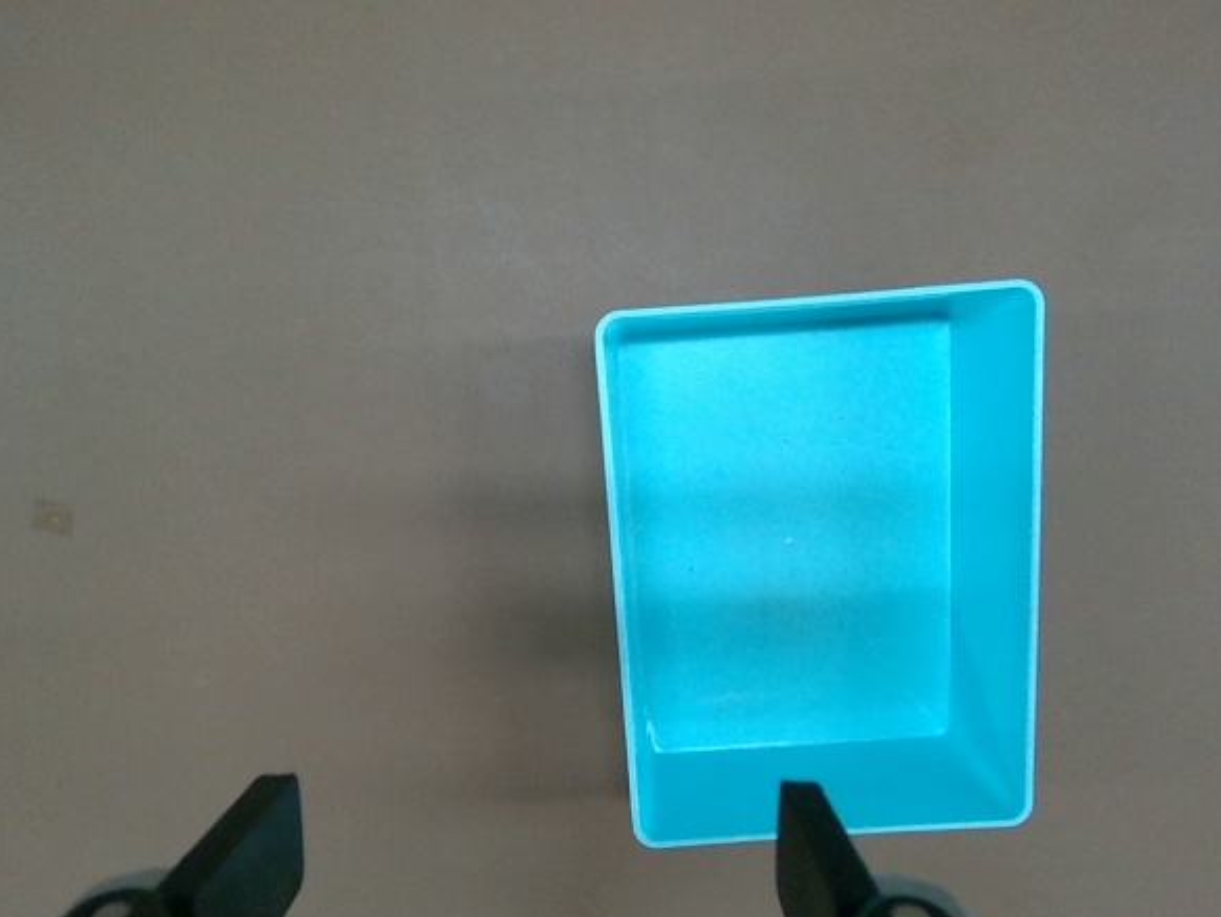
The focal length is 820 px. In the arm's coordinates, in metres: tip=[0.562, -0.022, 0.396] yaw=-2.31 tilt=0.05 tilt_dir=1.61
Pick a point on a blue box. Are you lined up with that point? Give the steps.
Blue box: at (815, 567)
Spot straight below the gripper: (599, 507)
Error right in the picture ≈ 0.149 m
Error up in the picture ≈ -0.043 m
Picture right, in the arm's axes = (cos(yaw), sin(yaw)) = (cos(-2.31), sin(-2.31)) = (-0.674, -0.739)
Picture up, in the arm's axes = (-sin(yaw), cos(yaw)) = (0.739, -0.674)
Move = error right · picture right + error up · picture up = 0.149 · (-0.674, -0.739) + (-0.043) · (0.739, -0.674) = (-0.132, -0.081) m
Goal = tip + move = (0.562, -0.022) + (-0.132, -0.081) = (0.430, -0.103) m
Distance to move = √((-0.132)² + (-0.081)²) = 0.155 m
Lined up (within 0.02 m)? 0.155 ≥ 0.02, so no
